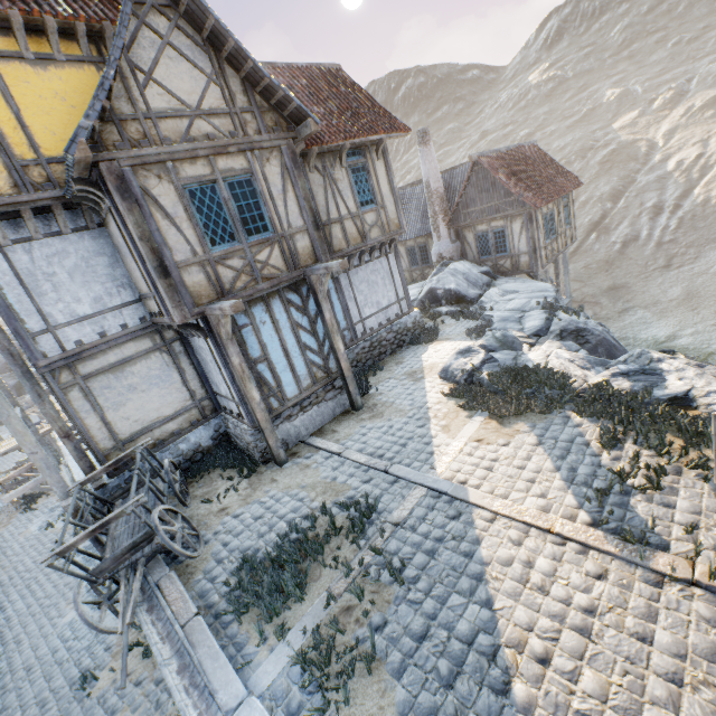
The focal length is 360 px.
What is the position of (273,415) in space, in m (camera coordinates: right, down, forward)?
(-2.11, 1.44, 8.95)

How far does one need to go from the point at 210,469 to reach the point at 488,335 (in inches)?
347

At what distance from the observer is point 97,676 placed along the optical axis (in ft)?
24.6

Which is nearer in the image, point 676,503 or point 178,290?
point 676,503

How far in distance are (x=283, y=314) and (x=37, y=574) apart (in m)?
13.8

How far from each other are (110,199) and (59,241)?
219 centimetres

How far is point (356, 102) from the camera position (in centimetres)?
1184

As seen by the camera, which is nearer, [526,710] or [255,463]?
[526,710]

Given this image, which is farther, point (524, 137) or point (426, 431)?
point (524, 137)

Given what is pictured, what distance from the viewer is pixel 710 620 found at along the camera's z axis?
3709 mm

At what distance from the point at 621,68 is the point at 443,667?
95.7 m

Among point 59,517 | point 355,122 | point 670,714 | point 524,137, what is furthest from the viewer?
point 524,137

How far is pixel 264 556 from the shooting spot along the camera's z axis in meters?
6.25

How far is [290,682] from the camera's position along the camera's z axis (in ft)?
14.2

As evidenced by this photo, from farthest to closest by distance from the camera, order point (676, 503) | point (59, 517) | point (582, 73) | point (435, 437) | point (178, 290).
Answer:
point (582, 73) → point (59, 517) → point (435, 437) → point (178, 290) → point (676, 503)

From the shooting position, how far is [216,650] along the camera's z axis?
15.7 feet

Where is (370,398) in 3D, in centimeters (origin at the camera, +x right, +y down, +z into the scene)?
(38, 121, 1057)

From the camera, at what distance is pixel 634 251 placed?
113 ft

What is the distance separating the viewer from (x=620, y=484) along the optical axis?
5332mm

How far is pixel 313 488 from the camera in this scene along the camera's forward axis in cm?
756

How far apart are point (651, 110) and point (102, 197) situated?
233 ft

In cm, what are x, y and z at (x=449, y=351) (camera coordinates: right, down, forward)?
(306, -21, 1203)

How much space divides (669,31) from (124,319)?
336 ft
